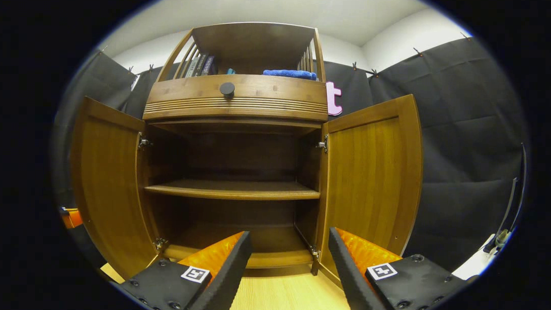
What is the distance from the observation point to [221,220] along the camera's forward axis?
0.799m

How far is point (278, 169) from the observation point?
81.1cm

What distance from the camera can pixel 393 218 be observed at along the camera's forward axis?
0.201 meters

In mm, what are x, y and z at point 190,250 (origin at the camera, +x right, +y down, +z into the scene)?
(-344, 413, 462)

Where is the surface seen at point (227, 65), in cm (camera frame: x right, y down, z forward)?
(-30.7, -63.0, 82.9)

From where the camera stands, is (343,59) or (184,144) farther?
(343,59)

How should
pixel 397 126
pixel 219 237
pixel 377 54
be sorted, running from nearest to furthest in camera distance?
pixel 397 126
pixel 219 237
pixel 377 54

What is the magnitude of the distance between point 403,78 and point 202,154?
4.927 feet

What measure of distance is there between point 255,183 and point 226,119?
0.336 meters

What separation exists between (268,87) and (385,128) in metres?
0.337

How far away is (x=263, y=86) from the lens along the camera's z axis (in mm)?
431

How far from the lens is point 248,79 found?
1.409 feet

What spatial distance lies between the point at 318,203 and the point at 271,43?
871mm

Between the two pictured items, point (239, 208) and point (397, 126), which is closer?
point (397, 126)

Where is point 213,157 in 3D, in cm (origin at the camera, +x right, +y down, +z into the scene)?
(-32.0, 1.1, 79.5)

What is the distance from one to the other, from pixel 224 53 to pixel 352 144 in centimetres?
87.4

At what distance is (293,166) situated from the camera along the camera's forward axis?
0.816m

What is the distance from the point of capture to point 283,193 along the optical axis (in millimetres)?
465

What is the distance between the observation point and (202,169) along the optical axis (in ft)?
2.587

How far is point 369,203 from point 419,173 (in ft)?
0.438

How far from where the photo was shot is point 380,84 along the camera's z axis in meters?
1.080

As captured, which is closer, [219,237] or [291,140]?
[219,237]

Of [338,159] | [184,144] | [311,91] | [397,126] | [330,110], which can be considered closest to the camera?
[397,126]
